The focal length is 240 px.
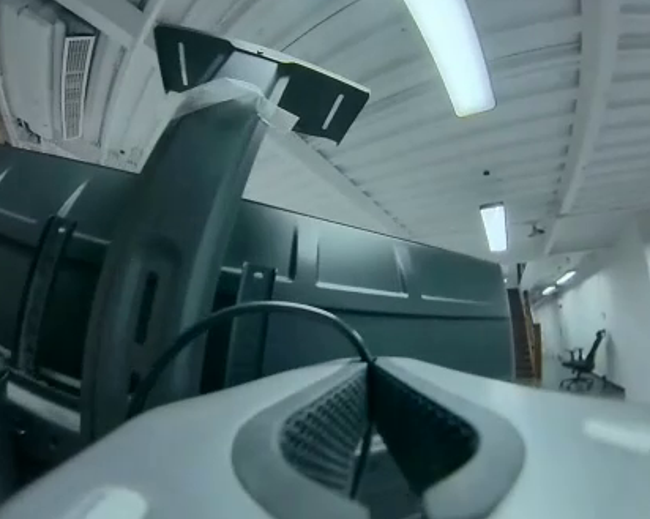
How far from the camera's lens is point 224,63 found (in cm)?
17.4

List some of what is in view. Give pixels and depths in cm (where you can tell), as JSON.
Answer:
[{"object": "screen stand", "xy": [177, 231], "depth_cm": 14.2}, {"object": "thin black cable", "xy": [268, 305]}]

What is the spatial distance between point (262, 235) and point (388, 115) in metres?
1.564

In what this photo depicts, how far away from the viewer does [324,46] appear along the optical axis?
39.12 inches

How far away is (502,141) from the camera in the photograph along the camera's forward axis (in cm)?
136.9

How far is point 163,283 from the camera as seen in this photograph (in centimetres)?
13.8

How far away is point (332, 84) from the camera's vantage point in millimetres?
223

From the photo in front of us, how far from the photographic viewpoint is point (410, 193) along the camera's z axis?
2327mm

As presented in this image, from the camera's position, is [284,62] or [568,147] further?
[568,147]

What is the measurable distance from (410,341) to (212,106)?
32.4 centimetres

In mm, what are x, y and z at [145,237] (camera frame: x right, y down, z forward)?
(-117, -13, 140)

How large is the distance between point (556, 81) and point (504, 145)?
664mm

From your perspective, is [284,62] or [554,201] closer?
[284,62]

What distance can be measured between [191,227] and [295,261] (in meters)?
0.143

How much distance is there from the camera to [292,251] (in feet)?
0.920

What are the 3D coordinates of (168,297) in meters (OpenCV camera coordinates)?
(-0.097, 0.024, 0.137)

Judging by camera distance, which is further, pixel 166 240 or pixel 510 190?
pixel 510 190

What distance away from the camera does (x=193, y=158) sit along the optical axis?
150mm
